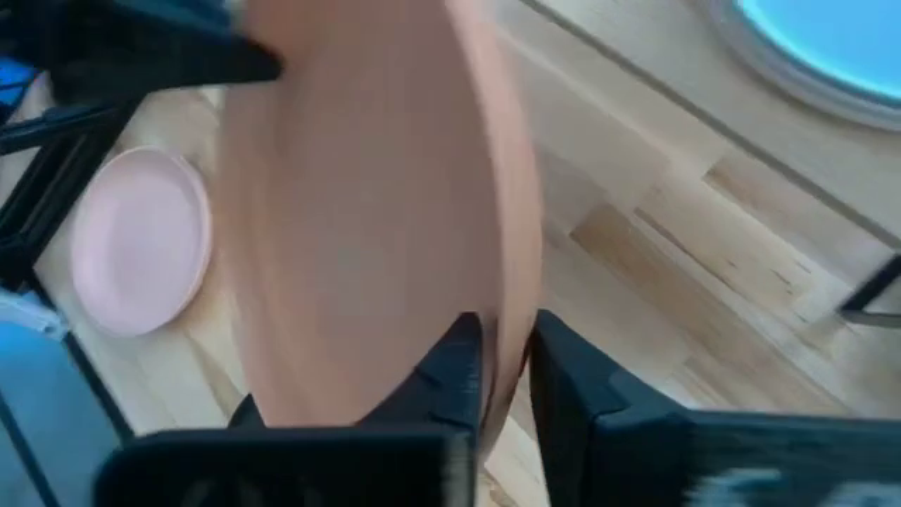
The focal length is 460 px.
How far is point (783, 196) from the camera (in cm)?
30.2
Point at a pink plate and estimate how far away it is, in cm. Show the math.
Position in the image: (142, 240)
Endpoints: (141, 148), (141, 334)
Span in pixels = 334 - 148 = 186 px
Real span ≈ 20.3 cm
Distance = focal length × real span / span in pixels = 460 × 20.3 / 186 = 50.2 cm
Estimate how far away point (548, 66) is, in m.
0.365
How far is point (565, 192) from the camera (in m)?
0.352
